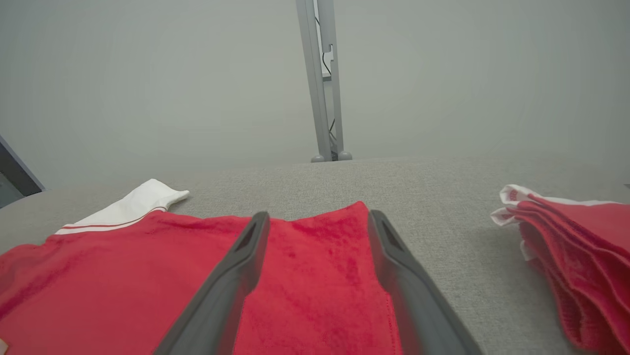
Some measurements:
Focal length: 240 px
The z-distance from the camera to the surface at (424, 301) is 65mm.
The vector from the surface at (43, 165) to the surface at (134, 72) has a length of 534mm.
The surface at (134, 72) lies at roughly 606mm from the camera.
